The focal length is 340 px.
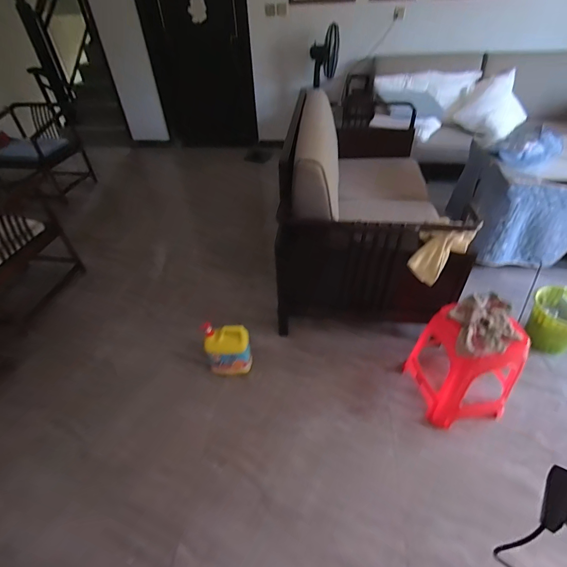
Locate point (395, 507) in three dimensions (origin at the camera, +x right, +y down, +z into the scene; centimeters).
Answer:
(43.0, 85.8, 129.7)

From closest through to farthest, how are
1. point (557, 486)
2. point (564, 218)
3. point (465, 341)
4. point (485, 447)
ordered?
point (557, 486), point (465, 341), point (485, 447), point (564, 218)

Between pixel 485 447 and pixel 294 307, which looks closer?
pixel 485 447

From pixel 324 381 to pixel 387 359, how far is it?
37.5 centimetres

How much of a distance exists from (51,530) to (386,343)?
1.665 metres

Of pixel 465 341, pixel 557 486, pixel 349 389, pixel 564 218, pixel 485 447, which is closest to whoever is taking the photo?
pixel 557 486

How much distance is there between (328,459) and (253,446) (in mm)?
333

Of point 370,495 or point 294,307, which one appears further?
point 294,307

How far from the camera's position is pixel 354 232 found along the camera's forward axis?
1.387 m

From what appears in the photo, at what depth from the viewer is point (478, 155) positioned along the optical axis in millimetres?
2193

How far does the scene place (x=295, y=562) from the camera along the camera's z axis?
1.207 metres

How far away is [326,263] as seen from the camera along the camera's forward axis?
1710 mm

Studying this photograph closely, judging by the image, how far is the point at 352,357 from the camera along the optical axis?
71.93 inches

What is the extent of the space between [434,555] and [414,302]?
102.5cm

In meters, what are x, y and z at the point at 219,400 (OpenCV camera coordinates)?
(-0.309, 0.566, 1.646)

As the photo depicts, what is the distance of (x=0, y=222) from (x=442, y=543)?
8.403 ft

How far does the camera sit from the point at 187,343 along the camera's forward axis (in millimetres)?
1728

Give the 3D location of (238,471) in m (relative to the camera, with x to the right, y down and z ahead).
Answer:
(-0.190, 0.805, 1.450)

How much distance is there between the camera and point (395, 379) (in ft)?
5.646

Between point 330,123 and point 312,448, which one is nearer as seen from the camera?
point 312,448

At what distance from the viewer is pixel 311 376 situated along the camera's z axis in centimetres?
176.9

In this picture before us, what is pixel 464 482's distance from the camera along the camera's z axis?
1.355 meters

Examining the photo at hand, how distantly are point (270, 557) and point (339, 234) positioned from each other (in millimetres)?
1331
